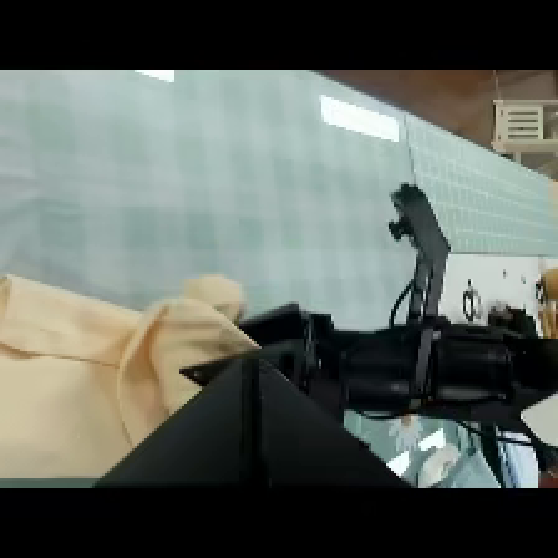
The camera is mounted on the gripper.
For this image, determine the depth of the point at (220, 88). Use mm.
632mm

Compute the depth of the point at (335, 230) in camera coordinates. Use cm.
77.2cm

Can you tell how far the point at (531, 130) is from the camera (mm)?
2839mm

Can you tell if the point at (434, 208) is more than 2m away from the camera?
No

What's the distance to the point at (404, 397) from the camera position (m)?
0.410m

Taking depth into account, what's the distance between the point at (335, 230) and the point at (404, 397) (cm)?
39.1cm

